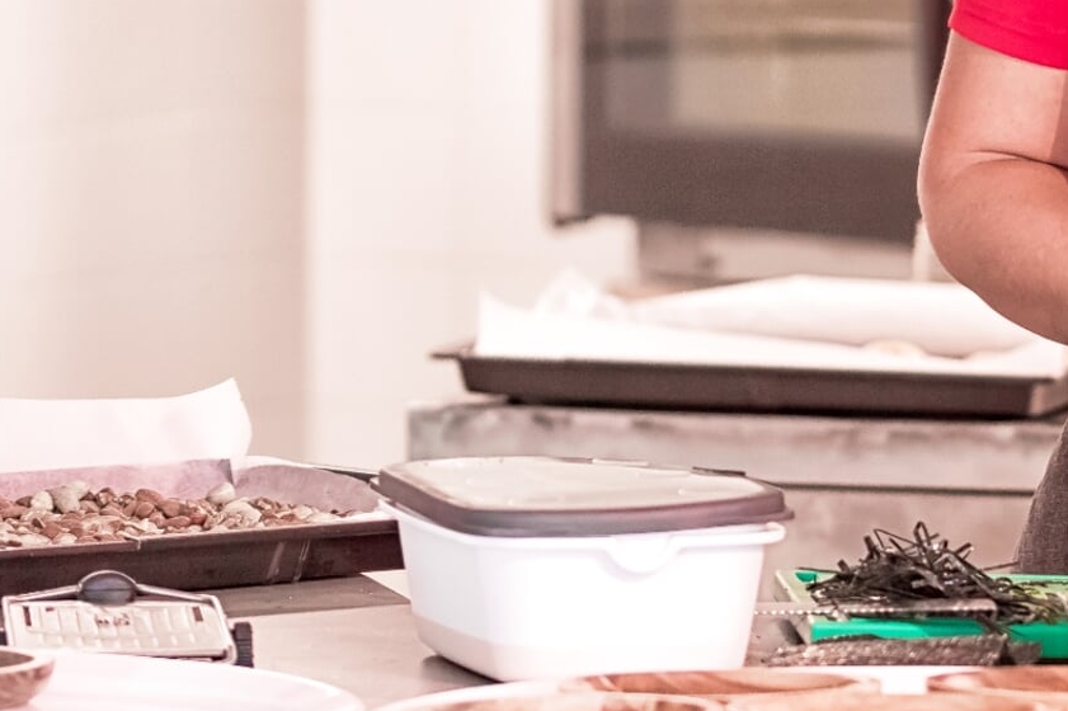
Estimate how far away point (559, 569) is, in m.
3.209
